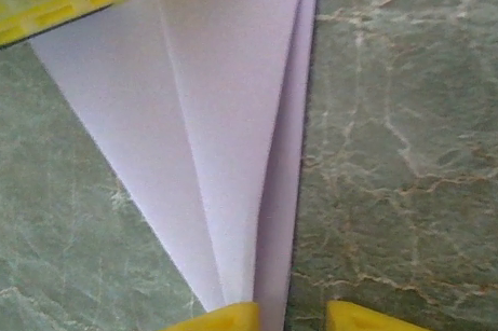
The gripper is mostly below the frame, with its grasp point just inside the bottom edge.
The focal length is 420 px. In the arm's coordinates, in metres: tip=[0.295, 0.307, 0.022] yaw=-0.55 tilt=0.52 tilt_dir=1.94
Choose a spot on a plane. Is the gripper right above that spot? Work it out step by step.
Plane: at (224, 123)
Where the gripper would land: (300, 314)
Error right in the picture ≈ -0.017 m
Error up in the picture ≈ 0.043 m
Picture right, in the arm's axes = (cos(yaw), sin(yaw)) = (cos(-0.55), sin(-0.55)) = (0.853, -0.523)
Picture up, in the arm's axes = (-sin(yaw), cos(yaw)) = (0.523, 0.853)
Move = error right · picture right + error up · picture up = -0.017 · (0.853, -0.523) + 0.043 · (0.523, 0.853) = (0.008, 0.046) m
Target = tip + move = (0.295, 0.307) + (0.008, 0.046) = (0.303, 0.353) m
Length of the move = √(0.008² + 0.046²) = 0.047 m
Lined up (within 0.02 m)? 0.047 ≥ 0.02, so no
